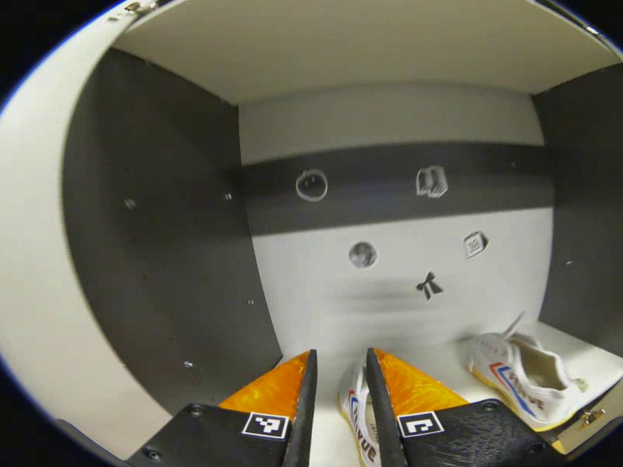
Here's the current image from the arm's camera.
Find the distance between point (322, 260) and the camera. 33.2 cm
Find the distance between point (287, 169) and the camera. 31.5 cm
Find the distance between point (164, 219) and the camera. 18.6 cm
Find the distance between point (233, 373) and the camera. 23.0 cm
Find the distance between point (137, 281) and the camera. 14.3 cm
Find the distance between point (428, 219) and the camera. 29.4 cm
